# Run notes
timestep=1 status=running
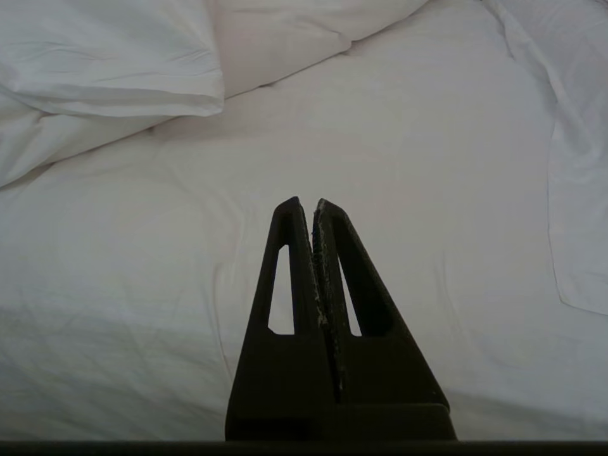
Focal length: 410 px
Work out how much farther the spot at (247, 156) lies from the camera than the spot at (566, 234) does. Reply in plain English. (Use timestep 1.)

The range offset of the spot at (247, 156) beyond the spot at (566, 234) is 8.5 cm.

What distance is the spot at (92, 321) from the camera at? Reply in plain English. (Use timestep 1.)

The spot at (92, 321) has a depth from the camera of 33.7 cm.

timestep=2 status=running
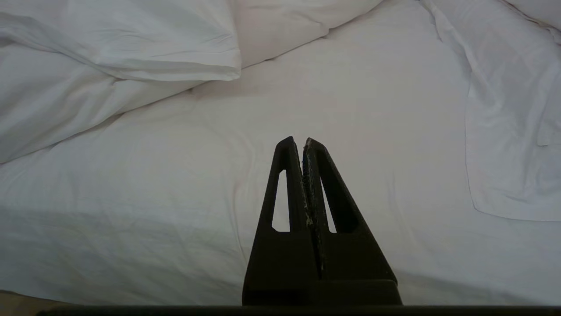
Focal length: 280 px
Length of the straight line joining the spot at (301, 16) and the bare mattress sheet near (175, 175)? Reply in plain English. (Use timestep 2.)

Measured in 3D, the distance from the spot at (301, 16) to the bare mattress sheet near (175, 175) is 43.4 cm.

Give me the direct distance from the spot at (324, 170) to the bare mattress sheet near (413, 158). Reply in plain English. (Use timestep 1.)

The distance from the spot at (324, 170) to the bare mattress sheet near (413, 158) is 9.8 cm.

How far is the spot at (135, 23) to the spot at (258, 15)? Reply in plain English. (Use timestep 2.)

Going straight from the spot at (135, 23) to the spot at (258, 15) covers 22.9 cm.

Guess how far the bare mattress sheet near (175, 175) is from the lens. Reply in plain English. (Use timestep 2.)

The bare mattress sheet near (175, 175) is at a depth of 36.5 cm.

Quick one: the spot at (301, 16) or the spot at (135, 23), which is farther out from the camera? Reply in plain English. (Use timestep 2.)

Of the pair the spot at (135, 23) and the spot at (301, 16), the one farther out is the spot at (301, 16).

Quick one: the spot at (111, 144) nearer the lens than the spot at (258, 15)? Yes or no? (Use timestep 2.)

Yes.

